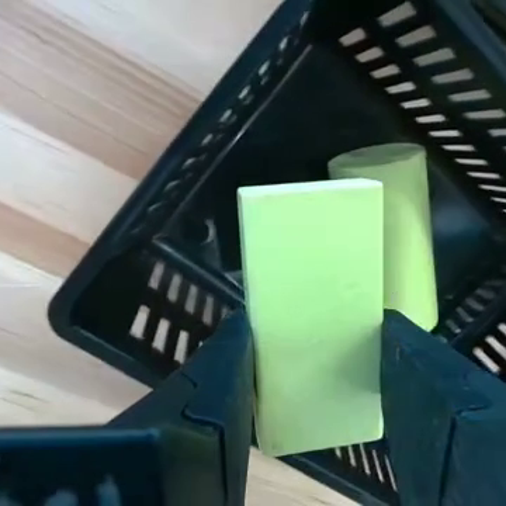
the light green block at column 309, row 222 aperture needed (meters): 0.028
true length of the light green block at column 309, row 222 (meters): 0.058
